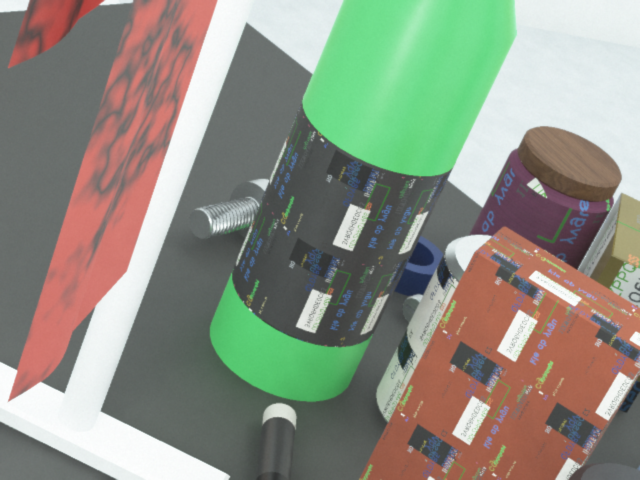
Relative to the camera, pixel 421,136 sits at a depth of seventy-four centimetres.
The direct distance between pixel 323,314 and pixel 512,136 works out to two hundred fifty-nine centimetres.
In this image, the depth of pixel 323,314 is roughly eighty centimetres.
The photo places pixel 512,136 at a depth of three hundred thirty-four centimetres.
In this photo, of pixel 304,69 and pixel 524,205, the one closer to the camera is pixel 524,205.
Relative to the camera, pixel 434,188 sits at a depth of seventy-eight centimetres.
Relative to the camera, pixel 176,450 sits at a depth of seventy-four centimetres.
